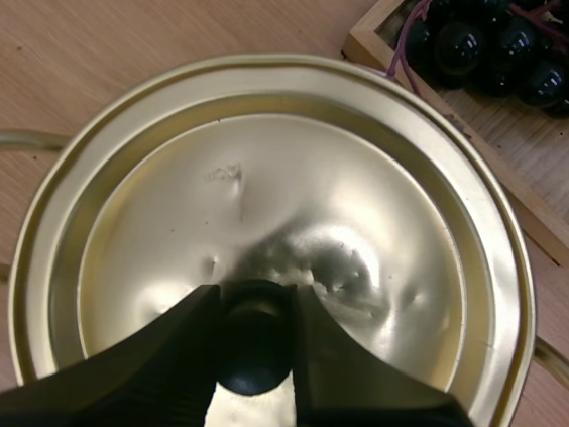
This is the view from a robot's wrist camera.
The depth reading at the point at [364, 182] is 12.4 cm.
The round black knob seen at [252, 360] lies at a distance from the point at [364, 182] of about 6.3 cm.
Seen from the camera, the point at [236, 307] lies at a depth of 11.4 cm.
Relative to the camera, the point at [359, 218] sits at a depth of 12.4 cm.
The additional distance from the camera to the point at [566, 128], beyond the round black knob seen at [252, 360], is 8.0 cm.
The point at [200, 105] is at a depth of 12.7 cm.
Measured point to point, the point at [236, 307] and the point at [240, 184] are 3.9 cm apart.
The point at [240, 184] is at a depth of 12.7 cm.
